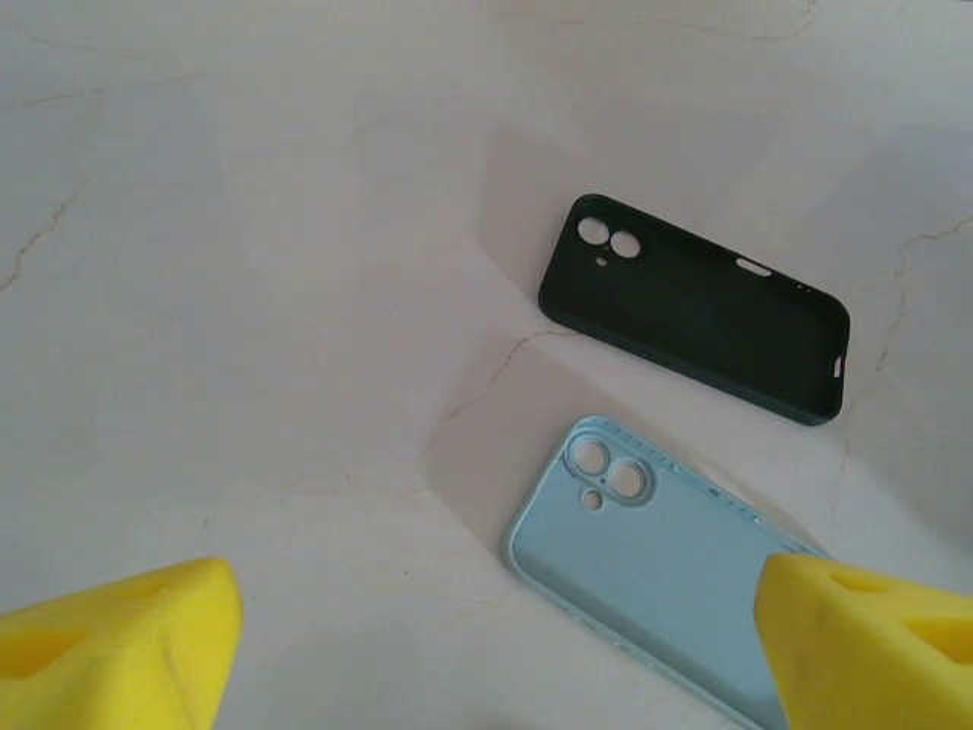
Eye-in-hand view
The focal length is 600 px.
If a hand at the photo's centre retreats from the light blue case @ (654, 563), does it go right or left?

Left

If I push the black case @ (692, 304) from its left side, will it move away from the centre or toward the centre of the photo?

Away from the centre

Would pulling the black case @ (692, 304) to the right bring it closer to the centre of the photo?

No

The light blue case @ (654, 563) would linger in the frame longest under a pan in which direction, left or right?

Right

